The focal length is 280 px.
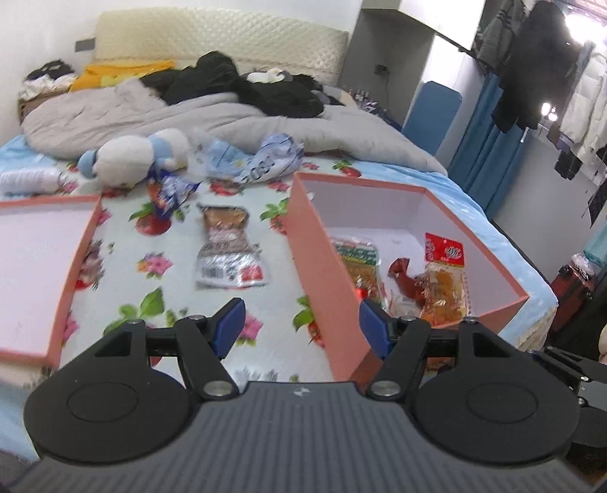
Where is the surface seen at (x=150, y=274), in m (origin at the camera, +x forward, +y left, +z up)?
(0.374, 0.226, -0.053)

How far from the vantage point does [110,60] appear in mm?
1253

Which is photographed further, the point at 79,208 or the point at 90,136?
the point at 90,136

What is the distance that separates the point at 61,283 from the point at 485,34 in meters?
1.975

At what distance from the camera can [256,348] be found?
32.7 cm

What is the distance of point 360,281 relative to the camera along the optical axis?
16.33 inches

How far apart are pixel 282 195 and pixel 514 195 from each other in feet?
7.131

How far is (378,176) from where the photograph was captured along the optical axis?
2.719 ft

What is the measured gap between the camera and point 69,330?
0.849ft

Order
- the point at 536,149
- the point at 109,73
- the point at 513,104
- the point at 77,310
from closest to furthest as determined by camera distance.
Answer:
the point at 77,310
the point at 513,104
the point at 109,73
the point at 536,149

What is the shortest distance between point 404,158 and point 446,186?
0.186m

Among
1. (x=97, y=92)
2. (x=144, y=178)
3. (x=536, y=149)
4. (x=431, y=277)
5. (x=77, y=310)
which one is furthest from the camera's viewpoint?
(x=536, y=149)

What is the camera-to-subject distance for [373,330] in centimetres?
11.5

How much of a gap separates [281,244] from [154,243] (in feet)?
0.725

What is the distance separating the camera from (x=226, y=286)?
1.296ft

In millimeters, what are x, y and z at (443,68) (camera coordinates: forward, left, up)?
(1597, -1015, 1233)

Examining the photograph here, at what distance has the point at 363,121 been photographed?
1065mm

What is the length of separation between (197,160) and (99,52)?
5.324ft

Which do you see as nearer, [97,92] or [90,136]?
[90,136]

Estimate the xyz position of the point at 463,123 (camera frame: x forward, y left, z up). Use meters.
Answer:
(2.005, -1.369, 0.987)

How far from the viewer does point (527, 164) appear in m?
1.675

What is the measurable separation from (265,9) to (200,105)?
1364 mm

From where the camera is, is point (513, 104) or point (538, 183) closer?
point (513, 104)
